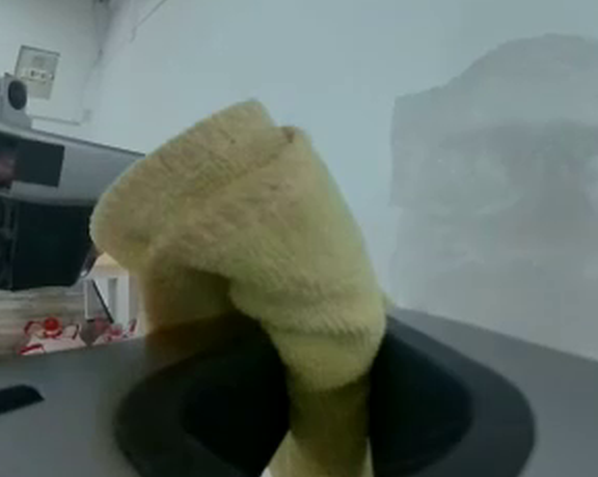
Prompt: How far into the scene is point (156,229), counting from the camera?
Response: 80 mm.

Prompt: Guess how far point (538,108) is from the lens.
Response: 144 mm.

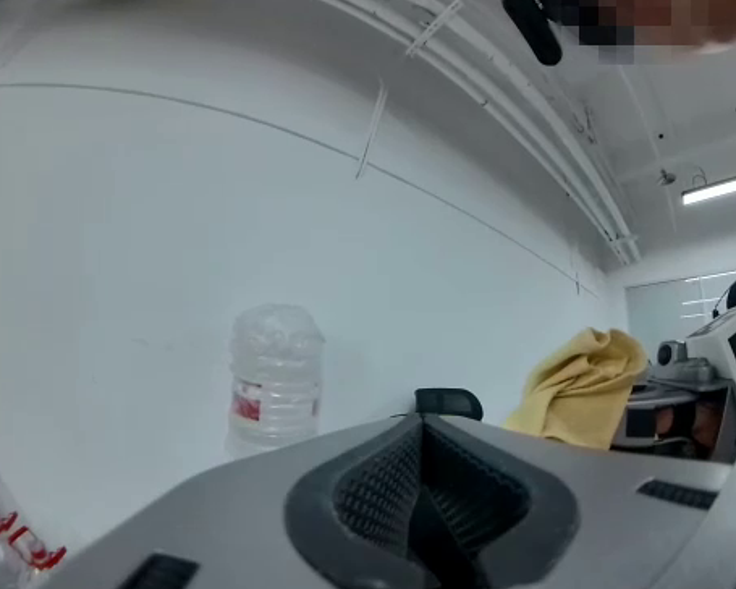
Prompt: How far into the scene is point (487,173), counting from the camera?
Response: 1542 mm.

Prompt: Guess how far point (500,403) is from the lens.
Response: 1270 mm.

